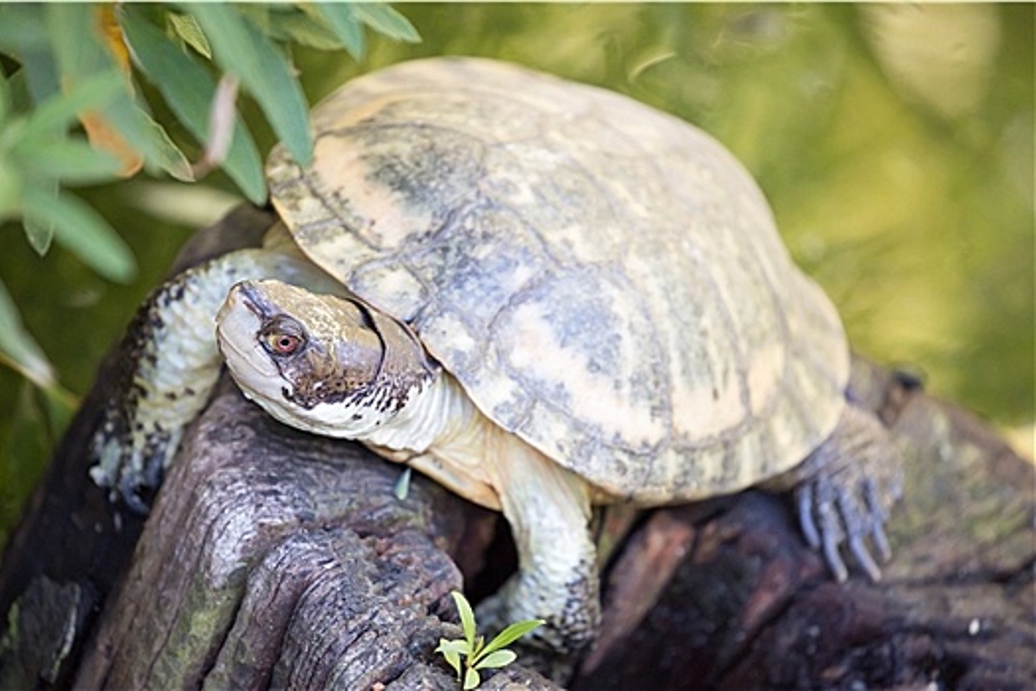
[request] Quick one: depth of the turtle shell?
(A) 944 mm (B) 543 mm (C) 312 mm (D) 180 mm
[reply] B
